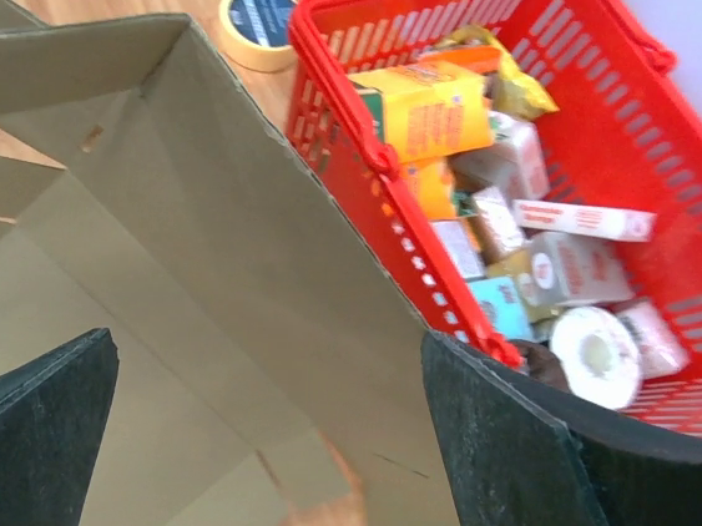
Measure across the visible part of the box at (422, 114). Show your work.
True size: about 8.6 cm
Endpoints: (414, 64), (430, 158)
Apparent size = sqrt((430 - 414)^2 + (158 - 64)^2) = 95 px
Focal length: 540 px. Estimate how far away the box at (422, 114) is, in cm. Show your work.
Depth = focal length * true size / apparent size = 540 * 8.6 / 95 = 48.9 cm
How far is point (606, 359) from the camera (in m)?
0.504
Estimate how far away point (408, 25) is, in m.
0.476
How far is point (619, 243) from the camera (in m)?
0.546
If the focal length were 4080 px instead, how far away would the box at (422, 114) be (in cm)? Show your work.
Depth = focal length * true size / apparent size = 4080 * 8.6 / 95 = 369.3 cm
